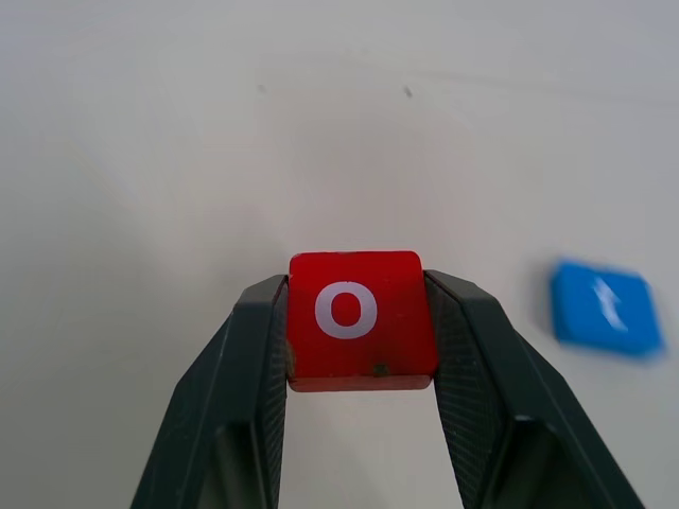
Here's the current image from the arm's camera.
depth reading for the surface at x=490, y=321 = 2.8 inches
the surface at x=395, y=376 distance from lens = 3.4 inches
the surface at x=592, y=267 vs the surface at x=270, y=330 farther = the surface at x=592, y=267
range delta the surface at x=619, y=350 minus the surface at x=394, y=335 = 1.9 inches
estimated depth of the surface at x=487, y=338 = 2.6 inches
the surface at x=619, y=350 to the surface at x=490, y=321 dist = 3.9 inches
